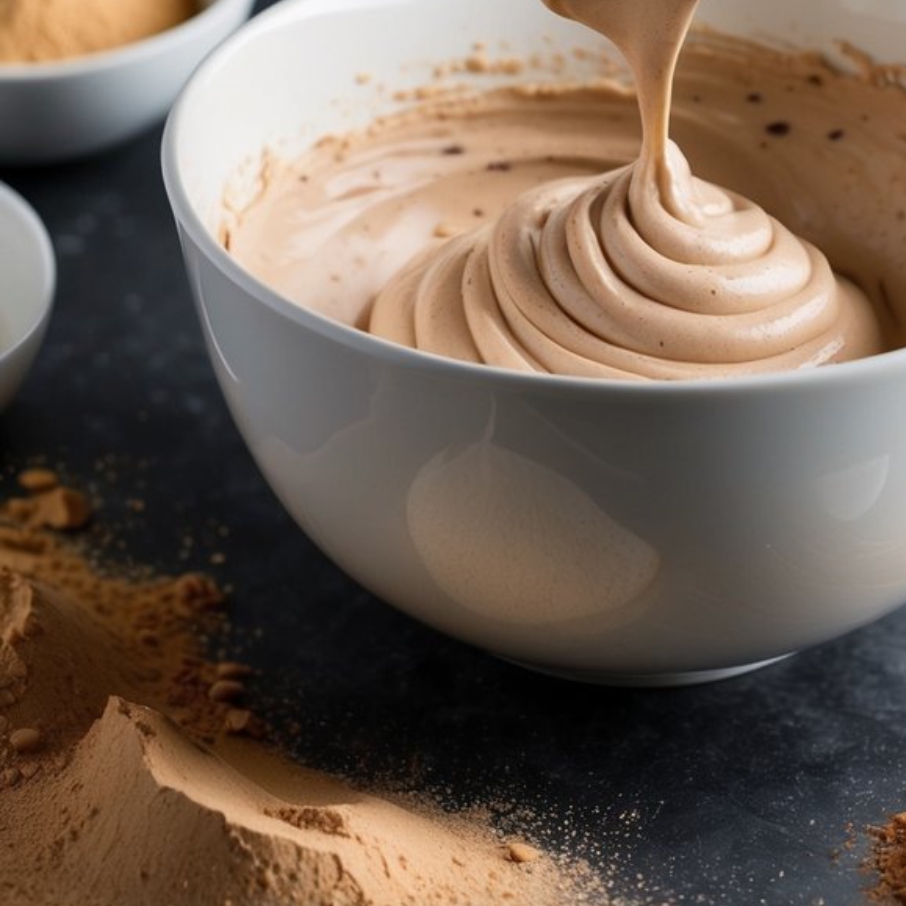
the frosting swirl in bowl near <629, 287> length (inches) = 3.7
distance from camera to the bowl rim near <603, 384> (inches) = 24.4
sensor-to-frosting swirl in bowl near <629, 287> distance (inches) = 27.7
